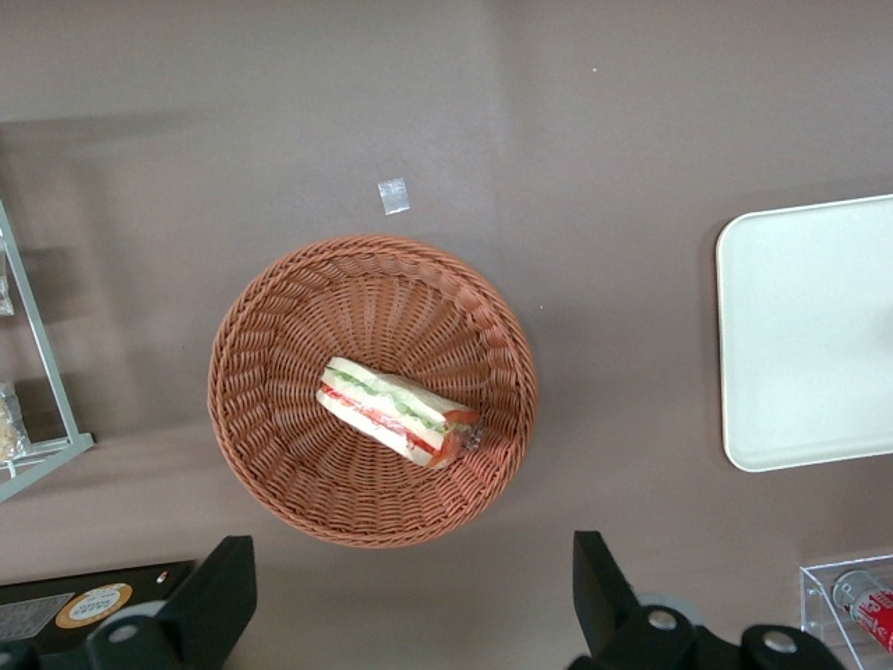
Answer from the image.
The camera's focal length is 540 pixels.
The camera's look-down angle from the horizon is 80 degrees.
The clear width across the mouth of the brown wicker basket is 10.8 in.
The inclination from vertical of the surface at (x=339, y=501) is 29 degrees.
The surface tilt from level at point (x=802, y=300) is 1 degree.
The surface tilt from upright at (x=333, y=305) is 85 degrees.
